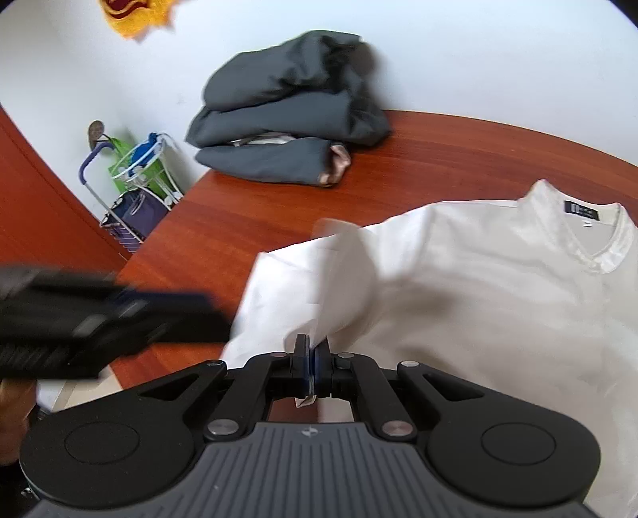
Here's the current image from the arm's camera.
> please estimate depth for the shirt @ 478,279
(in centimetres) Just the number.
27.3
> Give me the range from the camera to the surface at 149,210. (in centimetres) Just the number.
141.0
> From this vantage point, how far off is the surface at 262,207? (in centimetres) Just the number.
49.0
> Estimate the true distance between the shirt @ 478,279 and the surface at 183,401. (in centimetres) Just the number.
29.8
